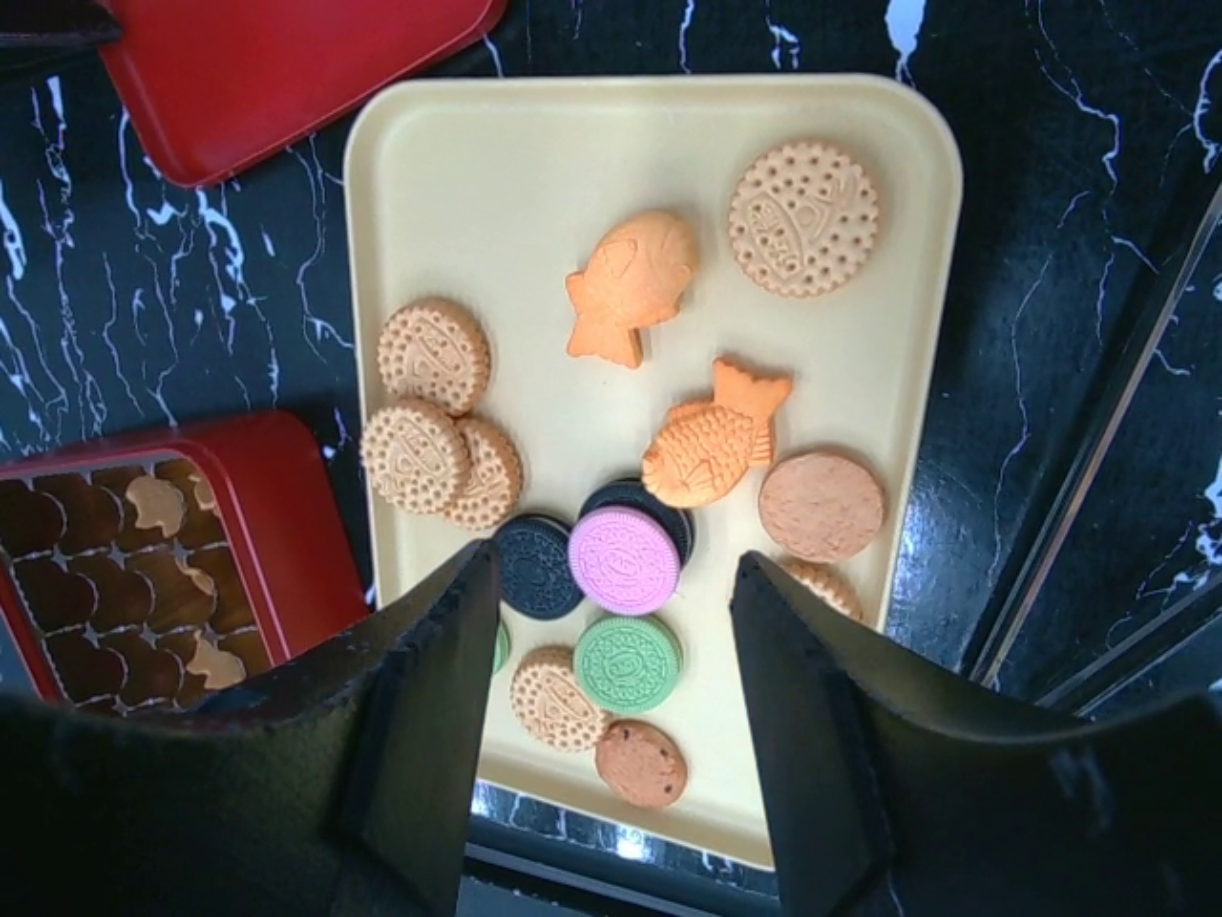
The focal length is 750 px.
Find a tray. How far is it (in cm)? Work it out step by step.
Pixel: (485, 186)
Endpoints: (351, 259), (930, 361)
Size in the image = √((930 - 351)² + (361 - 259)²) = 588 px
Real size ≈ 22.0 cm
Distance = focal length · real size / size in the image = 750 · 22.0 / 588 = 28.1 cm
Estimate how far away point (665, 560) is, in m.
0.281
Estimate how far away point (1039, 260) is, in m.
0.228
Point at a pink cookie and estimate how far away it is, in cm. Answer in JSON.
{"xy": [621, 554], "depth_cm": 28.7}
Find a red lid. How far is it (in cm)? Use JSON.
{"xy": [222, 81], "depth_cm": 30.6}
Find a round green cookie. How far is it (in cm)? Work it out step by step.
Pixel: (631, 658)
Endpoints: (575, 664), (680, 664)
Size in the image = 680 - 575 = 105 px
Real size ≈ 4.5 cm
Distance = focal length · real size / size in the image = 750 · 4.5 / 105 = 32.1 cm
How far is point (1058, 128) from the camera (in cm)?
21.7
